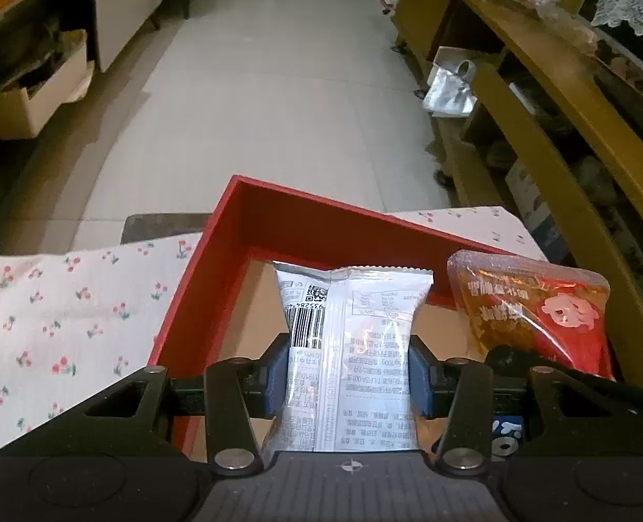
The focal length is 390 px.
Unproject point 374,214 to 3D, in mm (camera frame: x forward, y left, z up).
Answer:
(252, -35, 31)

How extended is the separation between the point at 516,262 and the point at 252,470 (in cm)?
15.8

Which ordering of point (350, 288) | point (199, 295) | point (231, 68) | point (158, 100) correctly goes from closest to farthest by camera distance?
1. point (350, 288)
2. point (199, 295)
3. point (158, 100)
4. point (231, 68)

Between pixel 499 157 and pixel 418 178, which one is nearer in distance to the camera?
pixel 499 157

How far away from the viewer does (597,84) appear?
484mm

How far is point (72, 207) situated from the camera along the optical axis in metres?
0.623

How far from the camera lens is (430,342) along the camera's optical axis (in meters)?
0.276

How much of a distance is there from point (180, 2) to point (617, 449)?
5.445 ft

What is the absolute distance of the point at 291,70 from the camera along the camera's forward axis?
105.3 cm

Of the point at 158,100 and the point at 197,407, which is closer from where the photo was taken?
the point at 197,407

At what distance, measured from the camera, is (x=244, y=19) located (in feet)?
4.172

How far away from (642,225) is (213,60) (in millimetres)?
1135

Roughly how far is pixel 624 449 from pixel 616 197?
0.441 metres

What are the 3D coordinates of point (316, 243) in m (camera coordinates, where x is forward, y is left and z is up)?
(0.281, 0.004, 0.012)

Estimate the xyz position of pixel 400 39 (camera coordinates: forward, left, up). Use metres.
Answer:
(1.259, -0.284, 0.832)

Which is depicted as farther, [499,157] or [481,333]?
[499,157]

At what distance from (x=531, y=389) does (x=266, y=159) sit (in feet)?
2.549

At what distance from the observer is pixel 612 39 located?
47.6cm

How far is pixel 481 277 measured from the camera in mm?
165

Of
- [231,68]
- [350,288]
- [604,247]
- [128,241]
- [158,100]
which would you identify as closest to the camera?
[350,288]

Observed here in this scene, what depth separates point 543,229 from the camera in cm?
55.4

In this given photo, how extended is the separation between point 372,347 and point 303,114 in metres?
0.874

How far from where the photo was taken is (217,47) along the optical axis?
108.1 cm
